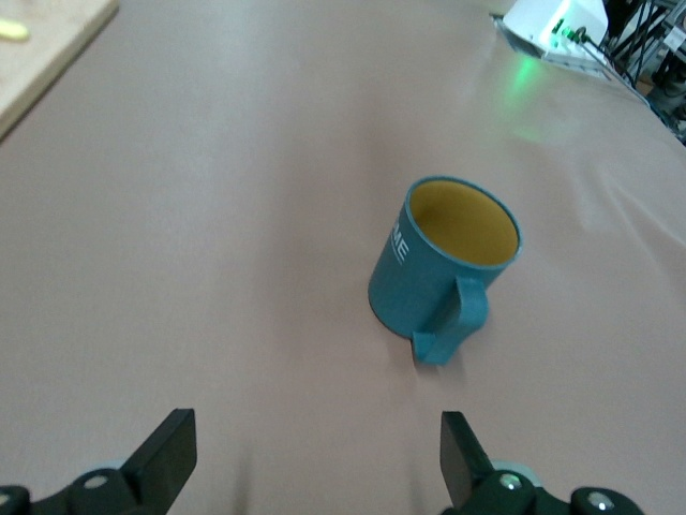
Compared with the jaws, is the cup at <456, 236> on the left or the right? Reply in plain English.
Answer: Right!
how far in front of the tool tip is the cup at <456, 236>, along the approach
Reply in plain English.
Answer: Roughly 146 millimetres ahead of the tips.
How much higher or lower than the tool line is the cup at <456, 236>, as seen by the wrist camera? Reply in plain English.
Answer: Just 68 millimetres up.
